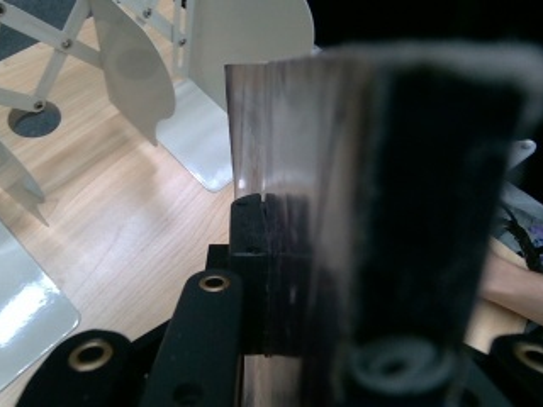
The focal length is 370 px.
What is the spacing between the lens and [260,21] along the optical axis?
31.1cm

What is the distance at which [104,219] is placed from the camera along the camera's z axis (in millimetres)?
327

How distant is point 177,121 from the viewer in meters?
0.398

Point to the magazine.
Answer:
[277,128]

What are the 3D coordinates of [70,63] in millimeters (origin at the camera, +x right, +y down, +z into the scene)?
(-228, -159, 396)

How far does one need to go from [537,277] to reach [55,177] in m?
0.453

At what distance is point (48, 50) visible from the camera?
0.392 m

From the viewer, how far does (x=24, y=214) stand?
0.308 meters

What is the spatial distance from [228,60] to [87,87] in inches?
6.33

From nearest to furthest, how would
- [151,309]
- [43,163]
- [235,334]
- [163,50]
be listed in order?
[235,334] < [151,309] < [43,163] < [163,50]

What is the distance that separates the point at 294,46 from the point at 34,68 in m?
0.285

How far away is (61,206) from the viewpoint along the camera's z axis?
0.322 metres

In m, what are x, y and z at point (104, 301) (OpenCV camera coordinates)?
(-0.140, 0.082, 0.296)

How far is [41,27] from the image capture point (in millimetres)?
254

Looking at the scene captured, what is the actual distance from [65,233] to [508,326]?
43.4 centimetres

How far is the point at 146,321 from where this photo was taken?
298 millimetres

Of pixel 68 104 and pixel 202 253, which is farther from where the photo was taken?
pixel 68 104

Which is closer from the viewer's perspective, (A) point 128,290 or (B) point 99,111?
(A) point 128,290
